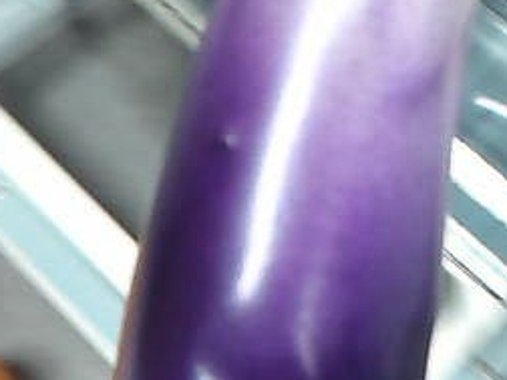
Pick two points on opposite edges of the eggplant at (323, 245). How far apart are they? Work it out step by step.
Physical size ≈ 3.2 cm
Edge pixels: (154, 223), (439, 261)
Size in pixels = √((439 - 154)² + (261 - 223)²) = 288 px
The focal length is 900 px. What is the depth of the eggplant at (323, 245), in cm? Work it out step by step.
Depth = focal length × physical size / size in pixels = 900 × 3.2 / 288 = 10.0 cm
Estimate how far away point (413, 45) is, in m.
0.097
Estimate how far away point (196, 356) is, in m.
0.092
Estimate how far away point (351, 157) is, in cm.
9.3
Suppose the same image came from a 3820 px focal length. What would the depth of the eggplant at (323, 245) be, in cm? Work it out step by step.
Depth = focal length × physical size / size in pixels = 3820 × 3.2 / 288 = 42.4 cm
